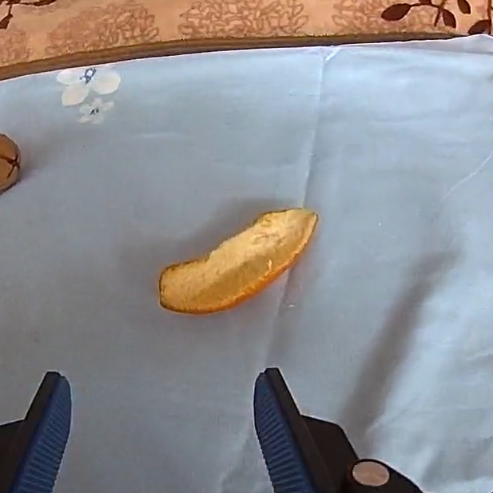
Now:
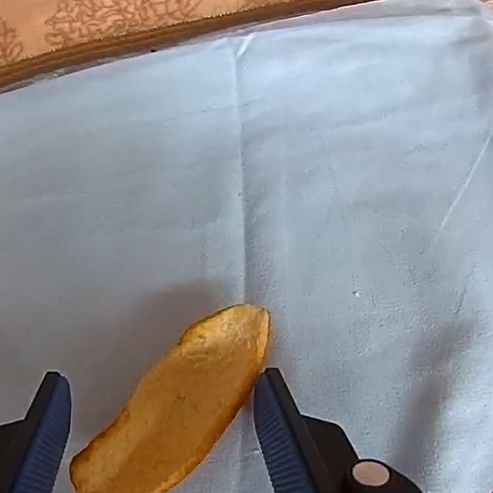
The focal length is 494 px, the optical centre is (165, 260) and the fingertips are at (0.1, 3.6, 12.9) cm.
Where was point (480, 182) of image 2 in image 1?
[485, 171]
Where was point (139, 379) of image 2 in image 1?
[220, 241]
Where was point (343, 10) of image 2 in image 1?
[414, 43]
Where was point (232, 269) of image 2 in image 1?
[295, 194]
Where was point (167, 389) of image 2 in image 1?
[238, 249]
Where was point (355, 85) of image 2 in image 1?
[405, 94]
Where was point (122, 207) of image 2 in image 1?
[223, 148]
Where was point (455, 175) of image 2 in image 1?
[468, 164]
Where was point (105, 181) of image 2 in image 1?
[214, 129]
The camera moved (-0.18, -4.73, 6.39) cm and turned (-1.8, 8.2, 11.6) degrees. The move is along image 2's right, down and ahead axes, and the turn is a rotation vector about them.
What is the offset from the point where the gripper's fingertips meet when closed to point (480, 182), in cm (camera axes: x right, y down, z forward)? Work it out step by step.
Same point in image 1: (485, 171)
Lens distortion: too large to triangulate
Depth ≈ 14.6 cm
Right of the camera ≈ 11.1 cm
Down from the camera ≈ -2.7 cm
From the fingertips = (right, down, depth) - fingertips = (11.1, -2.7, 14.6) - (0.1, 3.6, 12.9) = (11.0, -6.3, 1.7) cm
If I closed now, would that point be between the fingertips? no
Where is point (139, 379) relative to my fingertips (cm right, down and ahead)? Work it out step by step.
Same point in image 1: (220, 241)
Lens distortion: small
Corrected for the turn = (220, 241) rotated by (1.8, -8.2, -11.6) degrees = (143, 222)
Parallax in y = 222 - 379 = -157 px
Pixels from centre = 222 - 260 = -38 px
Depth = (focal length · move down - pixels from centre · move ahead) / parallax = (494 · (-4.73) - (-38) · 6.39) / (-157) = (-2336.62 - (-242.82)) / (-157) = -2093.8 / (-157) = 13.3 cm
Right of the camera = (x - centre x) · depth / focal length = (139 - 165) · 13.3 / 494 = -0.7 cm
Down from the camera = (y - centre y) · depth / focal length = (379 - 260) · 13.3 / 494 = 3.2 cm
From the fingertips = (right, down, depth) - fingertips = (-0.7, 3.2, 13.3) - (0.1, 3.6, 12.9) = (-0.8, -0.4, 0.4) cm
If I closed now, would that point be between the fingertips? maybe
